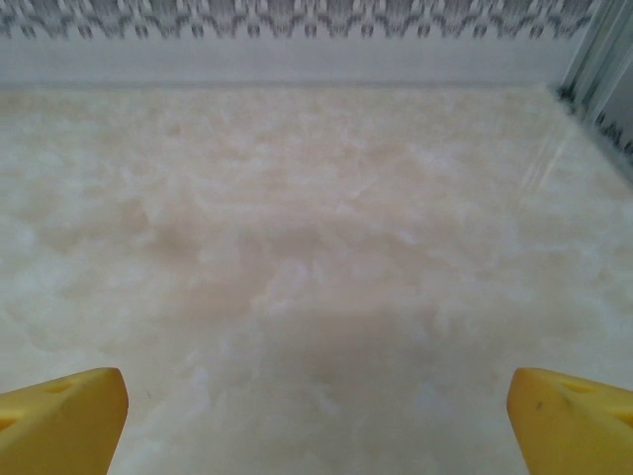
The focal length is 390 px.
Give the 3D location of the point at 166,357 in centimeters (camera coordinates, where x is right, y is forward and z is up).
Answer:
(-7.9, 20.3, -6.1)

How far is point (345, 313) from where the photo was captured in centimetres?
22.2

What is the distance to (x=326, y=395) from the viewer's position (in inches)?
7.48

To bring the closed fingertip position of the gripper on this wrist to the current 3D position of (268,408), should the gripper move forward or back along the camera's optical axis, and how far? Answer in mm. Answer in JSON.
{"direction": "forward", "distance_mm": 92}

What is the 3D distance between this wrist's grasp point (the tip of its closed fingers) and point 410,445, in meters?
0.108

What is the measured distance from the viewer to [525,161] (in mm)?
321

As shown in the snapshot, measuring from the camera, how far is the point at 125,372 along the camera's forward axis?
0.647 ft

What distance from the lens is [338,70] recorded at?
43.5cm

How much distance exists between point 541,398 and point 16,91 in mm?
517

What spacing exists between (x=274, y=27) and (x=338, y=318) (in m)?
0.329

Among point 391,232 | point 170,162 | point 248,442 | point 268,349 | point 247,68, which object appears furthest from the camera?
point 247,68

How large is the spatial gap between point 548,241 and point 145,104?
1.224 feet

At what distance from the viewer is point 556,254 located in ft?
0.826

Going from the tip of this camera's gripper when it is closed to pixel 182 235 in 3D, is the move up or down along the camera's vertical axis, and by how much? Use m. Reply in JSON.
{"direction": "up", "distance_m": 0.040}

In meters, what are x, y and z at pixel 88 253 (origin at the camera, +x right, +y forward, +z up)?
(-0.148, 0.251, -0.008)

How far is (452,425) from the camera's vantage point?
7.10 inches

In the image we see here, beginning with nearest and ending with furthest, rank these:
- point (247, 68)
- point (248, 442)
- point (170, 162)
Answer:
1. point (248, 442)
2. point (170, 162)
3. point (247, 68)

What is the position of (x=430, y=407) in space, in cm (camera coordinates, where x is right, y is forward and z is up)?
(5.5, 18.6, -7.9)

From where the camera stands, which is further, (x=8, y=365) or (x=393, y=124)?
(x=393, y=124)

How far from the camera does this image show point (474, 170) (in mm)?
312

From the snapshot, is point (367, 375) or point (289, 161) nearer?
point (367, 375)

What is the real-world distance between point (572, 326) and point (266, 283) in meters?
0.176

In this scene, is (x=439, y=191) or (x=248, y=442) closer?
(x=248, y=442)

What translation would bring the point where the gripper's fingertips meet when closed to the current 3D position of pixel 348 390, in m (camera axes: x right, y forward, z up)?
(0.015, 0.098, -0.038)

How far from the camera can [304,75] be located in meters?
0.438

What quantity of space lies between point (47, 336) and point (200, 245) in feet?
0.319

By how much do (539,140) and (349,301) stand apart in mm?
246
